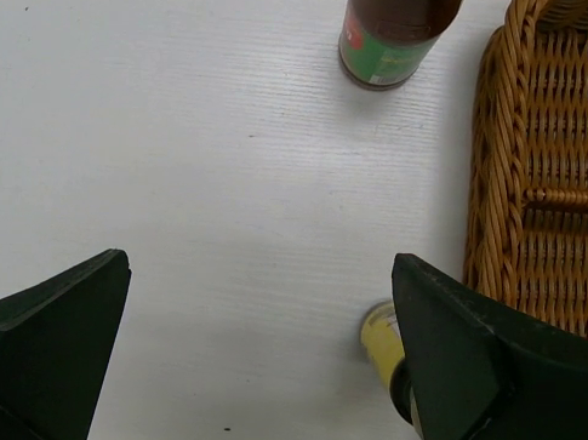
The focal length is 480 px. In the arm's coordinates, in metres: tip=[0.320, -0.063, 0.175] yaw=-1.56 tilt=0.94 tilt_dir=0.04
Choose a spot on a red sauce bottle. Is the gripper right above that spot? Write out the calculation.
Red sauce bottle: pixel (405, 0)
Spot straight below the gripper: (276, 247)
Error right in the picture ≈ 0.056 m
Error up in the picture ≈ 0.103 m
Picture right, in the arm's axes = (cos(yaw), sin(yaw)) = (cos(-1.56), sin(-1.56)) = (0.011, -1.000)
Picture up, in the arm's axes = (-sin(yaw), cos(yaw)) = (1.000, 0.011)
Move = error right · picture right + error up · picture up = 0.056 · (0.011, -1.000) + 0.103 · (1.000, 0.011) = (0.104, -0.055) m
Target = tip + move = (0.320, -0.063) + (0.104, -0.055) = (0.424, -0.118) m
Distance to move = √(0.104² + (-0.055)²) = 0.118 m
Lined up (within 0.02 m)? 0.118 ≥ 0.02, so no
